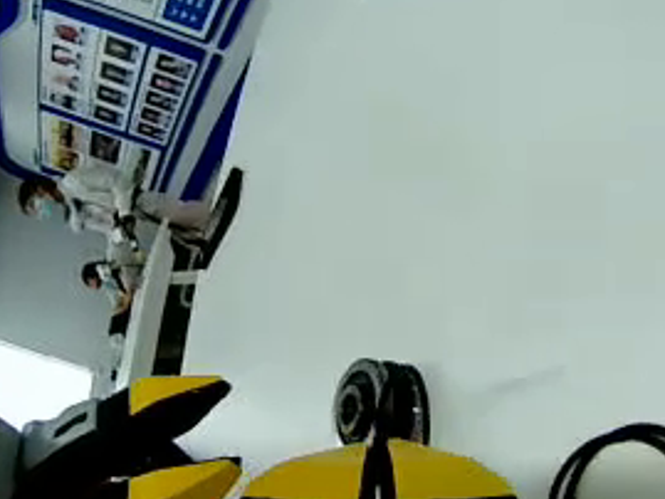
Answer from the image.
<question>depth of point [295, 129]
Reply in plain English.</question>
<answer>487 mm or so.</answer>
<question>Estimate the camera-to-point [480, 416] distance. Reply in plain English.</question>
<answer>160 mm.</answer>
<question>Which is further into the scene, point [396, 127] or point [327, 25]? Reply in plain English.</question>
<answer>Point [327, 25] is further.</answer>
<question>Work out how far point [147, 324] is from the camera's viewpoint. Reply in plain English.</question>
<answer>1942 mm from the camera.</answer>
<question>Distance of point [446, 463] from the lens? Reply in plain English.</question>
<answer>The depth is 96 mm.</answer>
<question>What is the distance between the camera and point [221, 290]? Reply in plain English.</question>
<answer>Approximately 606 mm.</answer>
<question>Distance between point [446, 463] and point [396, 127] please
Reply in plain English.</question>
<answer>215 mm</answer>
